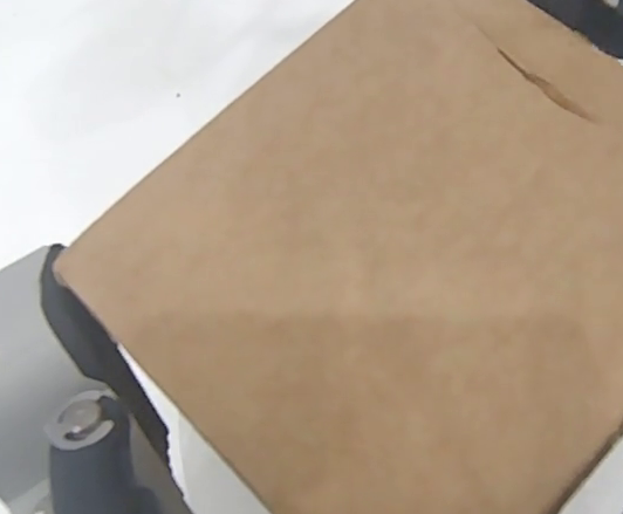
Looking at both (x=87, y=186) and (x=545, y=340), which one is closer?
(x=545, y=340)

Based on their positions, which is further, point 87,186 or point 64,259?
point 87,186

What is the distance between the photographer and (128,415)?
0.285 ft

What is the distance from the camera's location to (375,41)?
4.19 inches

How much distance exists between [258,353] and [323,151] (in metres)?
0.04

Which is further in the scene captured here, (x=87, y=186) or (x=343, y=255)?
(x=87, y=186)

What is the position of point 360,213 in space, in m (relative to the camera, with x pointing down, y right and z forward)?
(-0.007, 0.008, 0.094)

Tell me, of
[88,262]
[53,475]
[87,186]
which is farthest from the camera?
[87,186]

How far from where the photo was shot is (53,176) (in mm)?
202

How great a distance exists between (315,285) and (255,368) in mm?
16

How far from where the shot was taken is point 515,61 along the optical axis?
0.10 metres

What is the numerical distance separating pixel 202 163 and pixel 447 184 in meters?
0.04

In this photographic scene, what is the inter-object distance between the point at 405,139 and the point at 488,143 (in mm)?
15

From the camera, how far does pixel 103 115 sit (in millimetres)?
208

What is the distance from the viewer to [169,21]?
0.22 metres

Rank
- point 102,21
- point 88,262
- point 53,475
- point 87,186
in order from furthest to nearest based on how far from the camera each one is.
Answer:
point 102,21, point 87,186, point 88,262, point 53,475

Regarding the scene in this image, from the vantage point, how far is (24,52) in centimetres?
22.4

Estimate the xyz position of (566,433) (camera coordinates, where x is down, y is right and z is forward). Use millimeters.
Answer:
(26, 37, 77)

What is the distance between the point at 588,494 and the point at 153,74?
0.647ft

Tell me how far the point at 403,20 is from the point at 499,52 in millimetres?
19

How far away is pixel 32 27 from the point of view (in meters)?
0.23

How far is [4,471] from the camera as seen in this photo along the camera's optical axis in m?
0.09

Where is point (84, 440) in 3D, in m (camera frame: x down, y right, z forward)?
(0.025, -0.030, 0.081)
